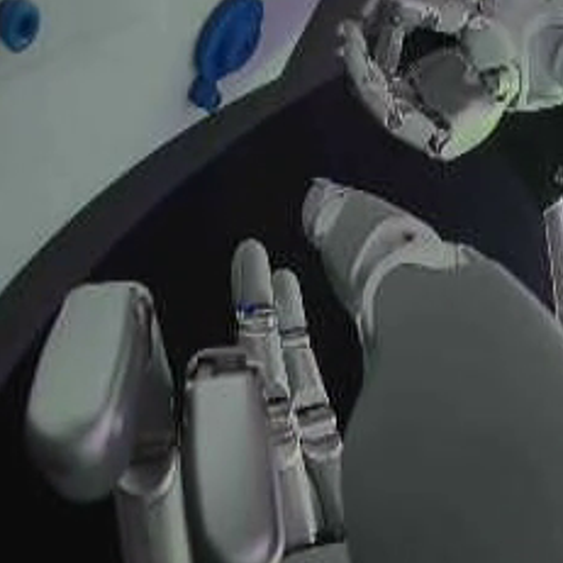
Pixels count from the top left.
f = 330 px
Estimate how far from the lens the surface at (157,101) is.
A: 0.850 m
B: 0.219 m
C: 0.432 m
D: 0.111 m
B
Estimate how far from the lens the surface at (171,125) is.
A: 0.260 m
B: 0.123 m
A
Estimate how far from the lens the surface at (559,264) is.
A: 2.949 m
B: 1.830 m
B
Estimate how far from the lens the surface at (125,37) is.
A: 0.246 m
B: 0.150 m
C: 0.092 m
B
